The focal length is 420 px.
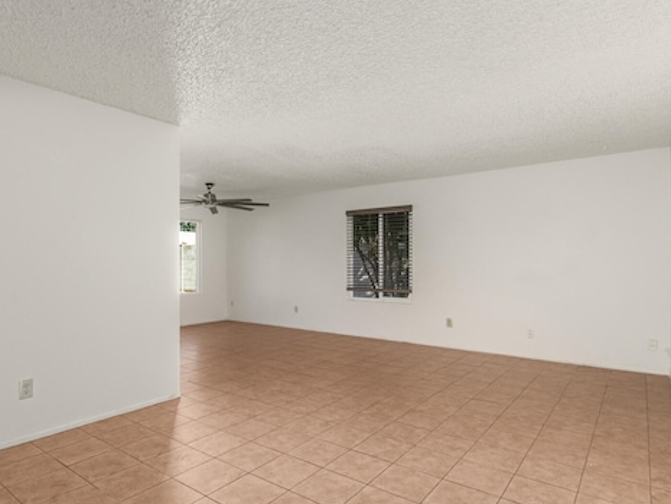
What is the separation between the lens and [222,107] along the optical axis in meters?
3.33

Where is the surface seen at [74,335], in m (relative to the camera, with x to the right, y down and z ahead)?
(-1.93, 0.62, 3.01)

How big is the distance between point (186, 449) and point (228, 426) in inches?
17.2

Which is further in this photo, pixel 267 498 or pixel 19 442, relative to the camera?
pixel 19 442

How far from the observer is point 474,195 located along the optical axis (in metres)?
5.92

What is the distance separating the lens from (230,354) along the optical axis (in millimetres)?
5549

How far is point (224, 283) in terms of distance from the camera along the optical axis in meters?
8.73

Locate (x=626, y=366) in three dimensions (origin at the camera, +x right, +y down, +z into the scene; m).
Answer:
(3.24, 1.28, 4.87)

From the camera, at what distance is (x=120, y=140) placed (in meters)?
3.32

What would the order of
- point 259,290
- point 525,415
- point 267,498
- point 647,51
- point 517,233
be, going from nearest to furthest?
point 267,498, point 647,51, point 525,415, point 517,233, point 259,290

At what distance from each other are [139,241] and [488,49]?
9.44 feet

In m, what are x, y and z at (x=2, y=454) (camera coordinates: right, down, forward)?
(-2.11, 1.28, 2.54)

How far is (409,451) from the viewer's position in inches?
108

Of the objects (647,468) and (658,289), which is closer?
(647,468)

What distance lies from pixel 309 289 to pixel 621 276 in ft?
15.0

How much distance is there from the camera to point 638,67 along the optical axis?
276 centimetres

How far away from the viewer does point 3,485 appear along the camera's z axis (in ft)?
7.19

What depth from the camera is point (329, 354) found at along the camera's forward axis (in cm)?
562

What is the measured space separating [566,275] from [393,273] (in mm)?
2358

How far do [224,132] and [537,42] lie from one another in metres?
2.66

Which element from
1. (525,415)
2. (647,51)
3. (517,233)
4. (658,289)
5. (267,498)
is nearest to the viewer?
(267,498)

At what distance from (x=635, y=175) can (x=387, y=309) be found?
3.54 metres

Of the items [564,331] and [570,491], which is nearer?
[570,491]
